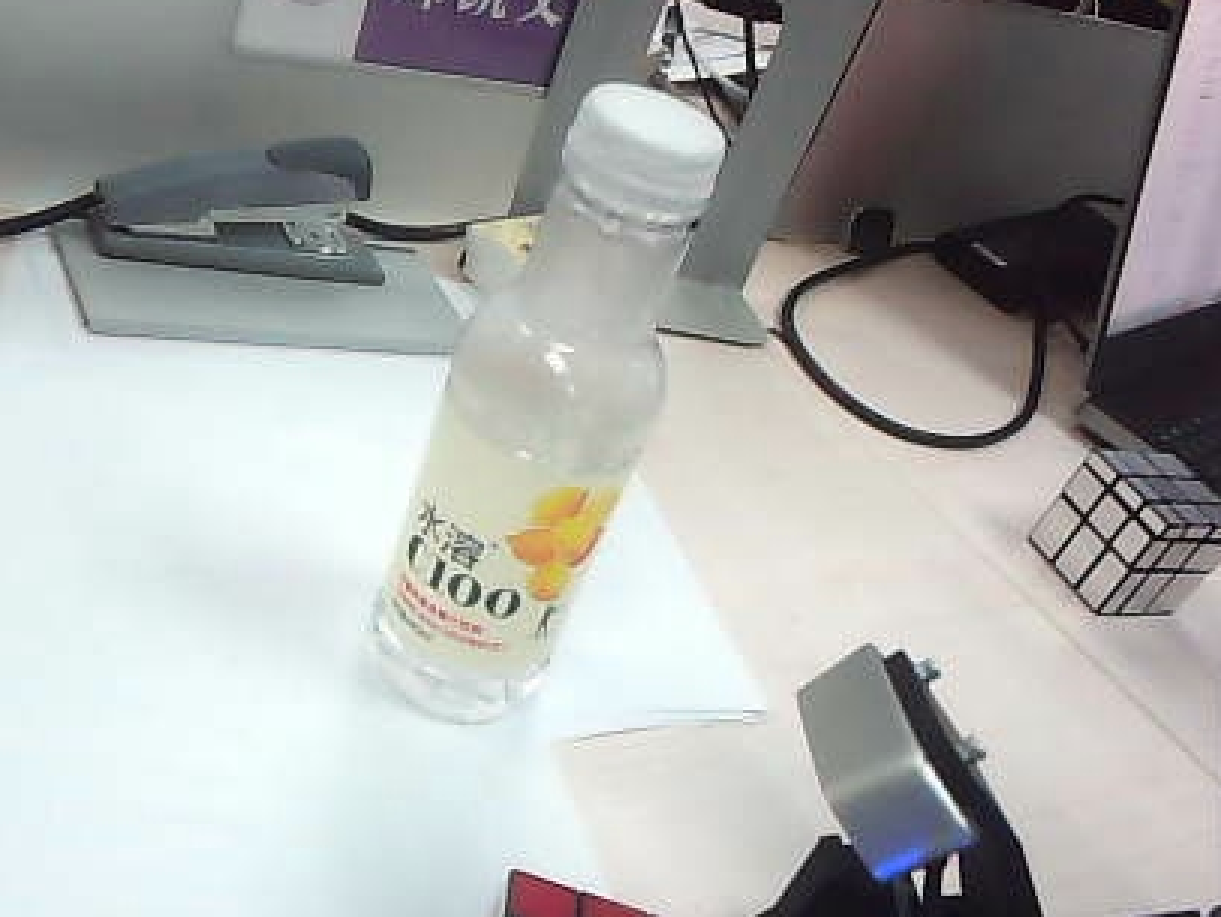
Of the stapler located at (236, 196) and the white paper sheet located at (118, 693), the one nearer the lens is the white paper sheet.
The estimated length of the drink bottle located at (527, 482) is 8.0 in.
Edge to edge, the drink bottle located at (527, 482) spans 2.4 in.
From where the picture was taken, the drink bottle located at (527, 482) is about 15.7 in away.
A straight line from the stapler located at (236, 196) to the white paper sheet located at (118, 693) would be 11.1 in long.
